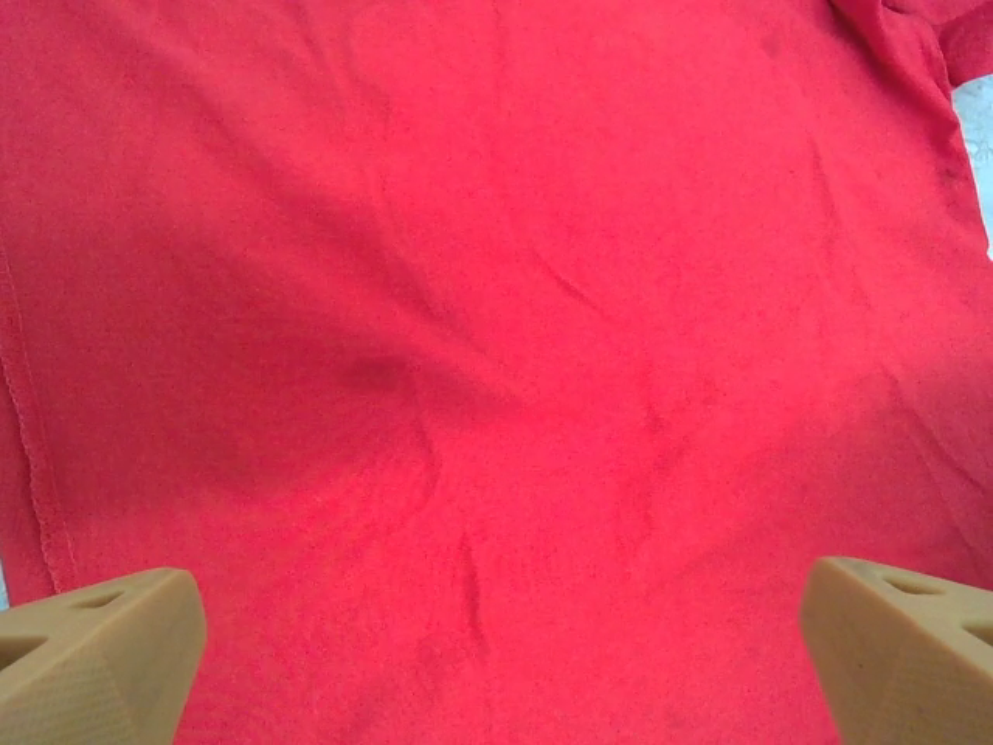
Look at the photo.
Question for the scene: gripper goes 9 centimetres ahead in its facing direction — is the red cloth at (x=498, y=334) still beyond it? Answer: yes
